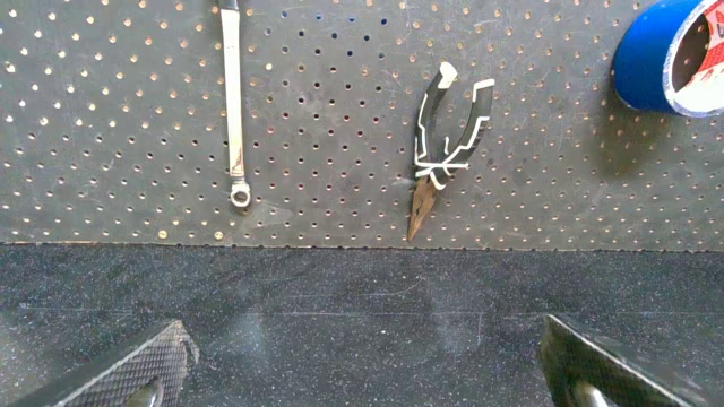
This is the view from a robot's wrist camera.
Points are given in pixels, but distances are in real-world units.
Between the spot at (723, 176) and the spot at (470, 25), the distance is 31 cm.
From the viewpoint of this photo, the spot at (132, 54) is 28 cm away.
Between the spot at (227, 243) and the spot at (118, 58), the more distant from the lens is the spot at (227, 243).
Measured in 3D, the distance from the spot at (227, 243) to the spot at (292, 96) is 16 cm.
